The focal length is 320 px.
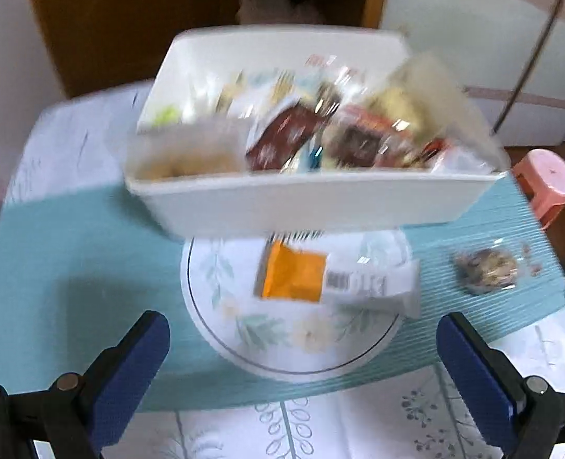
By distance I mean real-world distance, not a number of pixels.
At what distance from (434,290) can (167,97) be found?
0.969 ft

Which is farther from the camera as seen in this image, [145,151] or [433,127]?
[433,127]

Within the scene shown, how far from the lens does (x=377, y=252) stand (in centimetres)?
25.9

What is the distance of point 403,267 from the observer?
252 millimetres

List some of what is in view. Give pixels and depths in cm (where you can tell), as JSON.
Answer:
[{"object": "white plastic bin", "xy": [317, 197], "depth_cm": 21.8}, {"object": "white leaf-print cloth", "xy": [302, 455], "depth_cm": 17.7}, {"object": "teal mat", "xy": [83, 267], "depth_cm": 24.5}, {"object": "clear-wrapped nut snack", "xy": [487, 270]}, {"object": "floral plate", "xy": [302, 340], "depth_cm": 22.1}]

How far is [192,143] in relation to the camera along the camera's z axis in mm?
177

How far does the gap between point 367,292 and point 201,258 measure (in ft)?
0.440

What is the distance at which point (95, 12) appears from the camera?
948mm

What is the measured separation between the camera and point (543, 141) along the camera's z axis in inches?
51.37

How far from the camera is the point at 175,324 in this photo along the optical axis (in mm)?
225

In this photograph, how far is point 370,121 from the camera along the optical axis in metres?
0.309

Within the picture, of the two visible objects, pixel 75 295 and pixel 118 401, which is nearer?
pixel 118 401

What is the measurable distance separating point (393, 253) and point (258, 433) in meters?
0.177

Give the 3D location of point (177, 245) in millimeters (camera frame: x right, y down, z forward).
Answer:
(-88, 13, 260)

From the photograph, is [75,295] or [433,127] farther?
[433,127]

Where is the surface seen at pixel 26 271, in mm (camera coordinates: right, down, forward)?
(-252, 42, 239)

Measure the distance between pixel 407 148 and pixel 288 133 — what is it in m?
0.116

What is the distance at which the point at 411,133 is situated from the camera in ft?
1.031
